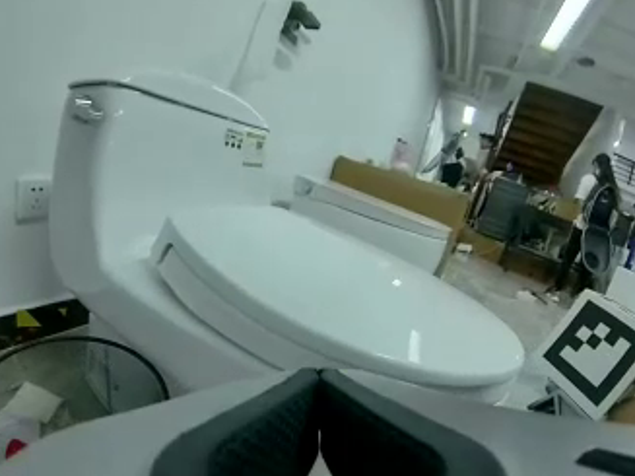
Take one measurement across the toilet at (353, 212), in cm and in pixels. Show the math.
Physical size ≈ 67.1 cm
Opposite edges: (296, 188), (444, 252)
Size in the image = √((444 − 296)² + (252 − 188)²) = 161 px
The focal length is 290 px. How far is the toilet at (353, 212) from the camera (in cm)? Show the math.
Depth = focal length × physical size / size in the image = 290 × 67.1 / 161 = 120.9 cm
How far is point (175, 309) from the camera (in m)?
0.278
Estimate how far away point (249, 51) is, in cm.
89.1
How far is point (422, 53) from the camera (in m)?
2.863
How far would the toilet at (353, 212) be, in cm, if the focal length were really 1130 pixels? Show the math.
Depth = focal length × physical size / size in the image = 1130 × 67.1 / 161 = 471.0 cm
